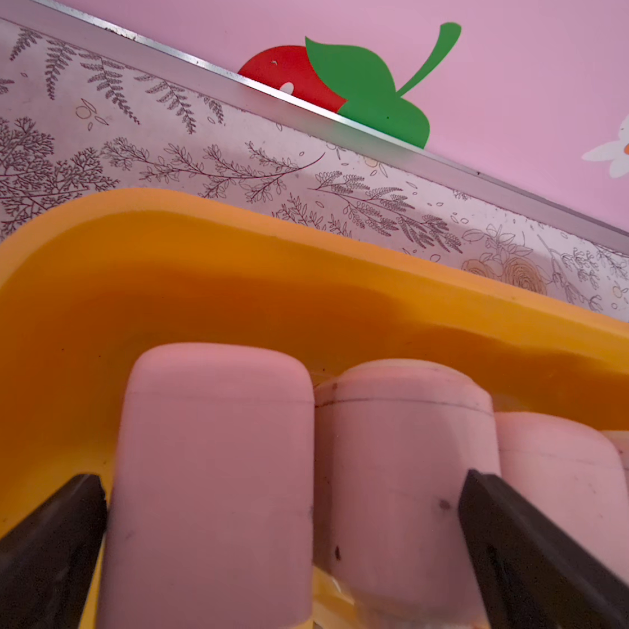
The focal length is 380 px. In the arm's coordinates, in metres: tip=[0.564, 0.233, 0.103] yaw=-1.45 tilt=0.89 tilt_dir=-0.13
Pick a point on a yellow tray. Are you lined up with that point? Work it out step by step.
Yellow tray: at (156, 205)
Spot straight below the gripper: (227, 479)
Offset right in the image ~ -0.041 m
Offset up in the image ~ 0.080 m
Image right, in the arm's axes = (cos(yaw), sin(yaw)) = (cos(-1.45), sin(-1.45)) = (0.121, -0.993)
Image up, in the arm's axes = (-sin(yaw), cos(yaw)) = (0.993, 0.121)
Move = offset right * image right + offset up * image up = -0.041 * (0.121, -0.993) + 0.080 * (0.993, 0.121) = (0.074, 0.050) m
New position = tip + move = (0.564, 0.233) + (0.074, 0.050) = (0.638, 0.283) m
Distance to move = sqrt(0.074**2 + 0.050**2) = 0.089 m
Lined up (within 0.02 m)? 0.089 >= 0.02, so no
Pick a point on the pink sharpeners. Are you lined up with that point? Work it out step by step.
Pink sharpeners: at (215, 450)
Spot straight below the gripper: (227, 479)
Offset right in the image ~ -0.019 m
Offset up in the image ~ 0.011 m
Image right, in the arm's axes = (cos(yaw), sin(yaw)) = (cos(-1.45), sin(-1.45)) = (0.121, -0.993)
Image up, in the arm's axes = (-sin(yaw), cos(yaw)) = (0.993, 0.121)
Move = offset right * image right + offset up * image up = -0.019 * (0.121, -0.993) + 0.011 * (0.993, 0.121) = (0.009, 0.020) m
New position = tip + move = (0.564, 0.233) + (0.009, 0.020) = (0.573, 0.253) m
Distance to move = sqrt(0.009**2 + 0.020**2) = 0.022 m
Lined up (within 0.02 m)? 0.022 >= 0.02, so no
